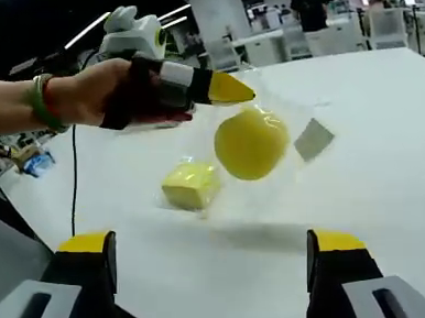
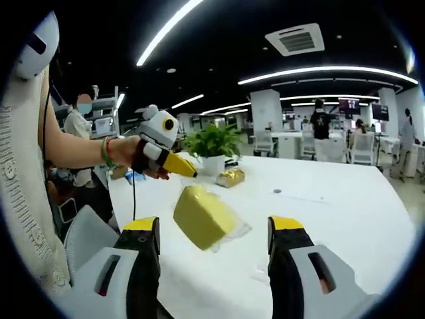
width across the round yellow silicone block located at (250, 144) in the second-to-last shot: 76 mm
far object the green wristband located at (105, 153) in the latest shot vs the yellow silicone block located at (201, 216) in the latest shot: the green wristband
